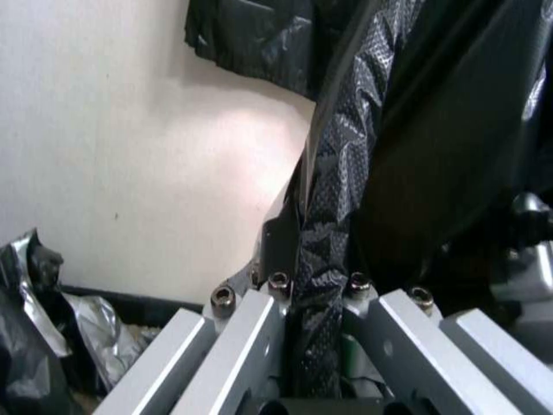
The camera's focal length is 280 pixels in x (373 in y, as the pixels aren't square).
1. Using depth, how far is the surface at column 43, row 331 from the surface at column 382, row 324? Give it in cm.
Looks like 39.6 centimeters.
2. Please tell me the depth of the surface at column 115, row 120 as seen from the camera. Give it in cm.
I'd say 37.9 centimeters.
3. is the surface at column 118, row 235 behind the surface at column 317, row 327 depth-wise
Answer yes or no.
Yes
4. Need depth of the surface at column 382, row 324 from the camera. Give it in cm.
It's roughly 8.7 centimeters from the lens.
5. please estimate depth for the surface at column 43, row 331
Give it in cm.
Maybe 32.5 centimeters.
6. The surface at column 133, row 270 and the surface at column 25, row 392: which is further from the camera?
The more distant is the surface at column 133, row 270.
